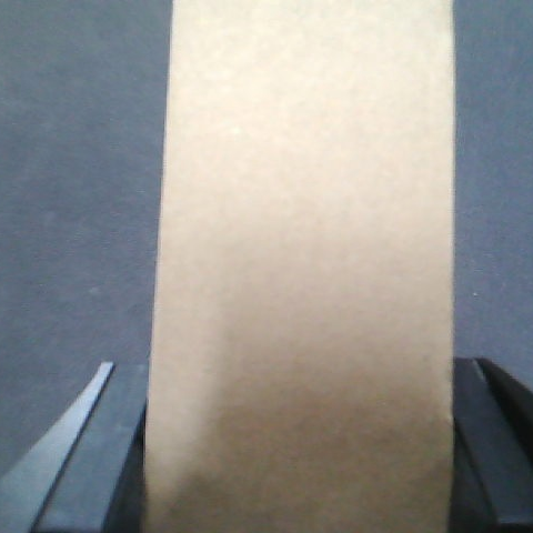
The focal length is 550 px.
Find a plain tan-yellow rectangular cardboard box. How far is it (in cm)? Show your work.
Location: (299, 419)
Edge pixels: (158, 265), (450, 267)
Size in pixels = √((450 − 158)² + (267 − 265)²) = 292 px
Physical size ≈ 4.6 cm
Distance from the camera = focal length × physical size / size in pixels = 550 × 4.6 / 292 = 8.7 cm
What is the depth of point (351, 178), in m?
0.086
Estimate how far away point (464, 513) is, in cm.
8.0
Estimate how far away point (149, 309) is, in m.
0.376
